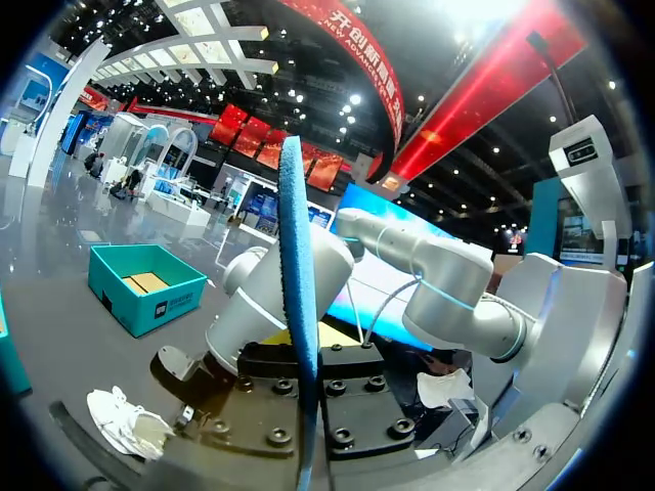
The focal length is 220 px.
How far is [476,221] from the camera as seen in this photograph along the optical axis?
658.7 centimetres

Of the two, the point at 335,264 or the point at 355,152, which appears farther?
the point at 355,152

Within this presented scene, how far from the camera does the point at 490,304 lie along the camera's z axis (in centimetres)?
30.9

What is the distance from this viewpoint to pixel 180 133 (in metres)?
4.297

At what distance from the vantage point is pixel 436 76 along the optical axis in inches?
113.77

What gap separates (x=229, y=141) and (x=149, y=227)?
4.154 m

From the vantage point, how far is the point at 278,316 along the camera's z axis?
20.1cm

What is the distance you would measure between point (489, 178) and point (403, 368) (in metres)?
6.009

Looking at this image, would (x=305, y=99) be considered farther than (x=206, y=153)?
No

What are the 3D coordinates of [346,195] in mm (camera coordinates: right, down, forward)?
(289, -537, 2332)

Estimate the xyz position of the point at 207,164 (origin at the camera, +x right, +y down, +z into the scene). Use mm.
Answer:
(-3656, -2615, 6011)

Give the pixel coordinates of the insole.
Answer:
(299,308)

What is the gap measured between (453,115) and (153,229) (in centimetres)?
634.0

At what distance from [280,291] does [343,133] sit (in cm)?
686.7

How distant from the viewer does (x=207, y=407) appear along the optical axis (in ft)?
0.552

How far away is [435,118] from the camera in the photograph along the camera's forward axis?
11.978 ft

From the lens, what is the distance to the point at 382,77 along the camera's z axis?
3.189 meters

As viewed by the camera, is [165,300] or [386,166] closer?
[165,300]
